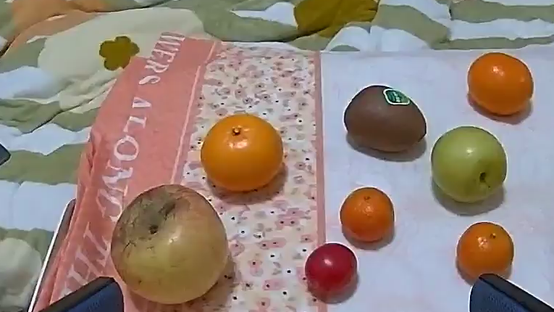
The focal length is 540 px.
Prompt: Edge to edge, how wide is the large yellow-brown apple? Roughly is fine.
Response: For the large yellow-brown apple, the width is 68mm.

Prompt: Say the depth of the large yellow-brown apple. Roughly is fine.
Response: The camera is separated from the large yellow-brown apple by 295mm.

